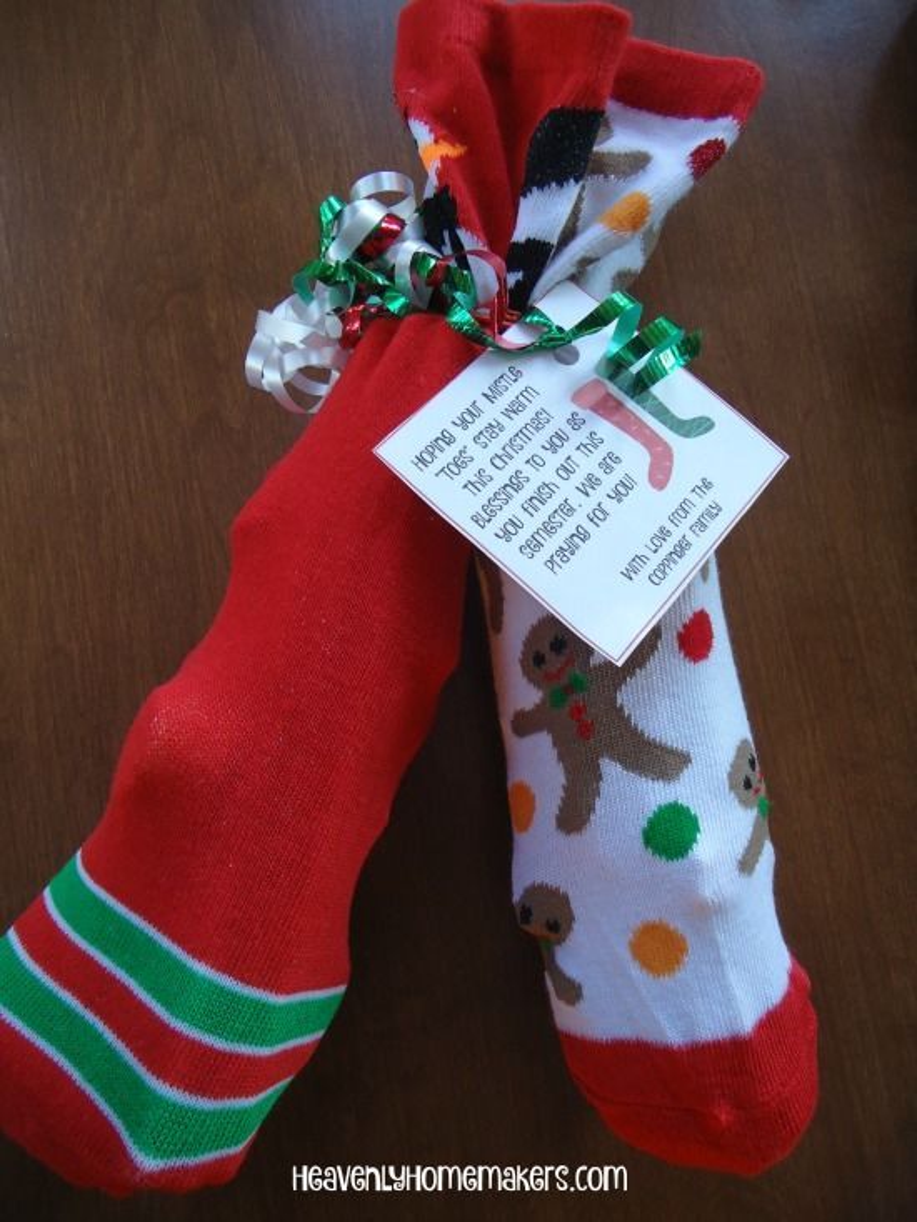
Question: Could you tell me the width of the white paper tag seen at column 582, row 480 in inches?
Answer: Approximately 3.3 inches.

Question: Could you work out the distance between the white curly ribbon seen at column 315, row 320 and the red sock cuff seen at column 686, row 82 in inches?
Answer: About 5.9 inches apart.

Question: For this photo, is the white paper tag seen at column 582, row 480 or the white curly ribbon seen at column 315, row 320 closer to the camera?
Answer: Pretty sure it's the white paper tag.

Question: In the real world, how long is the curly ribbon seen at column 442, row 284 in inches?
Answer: It's about 5.5 inches long.

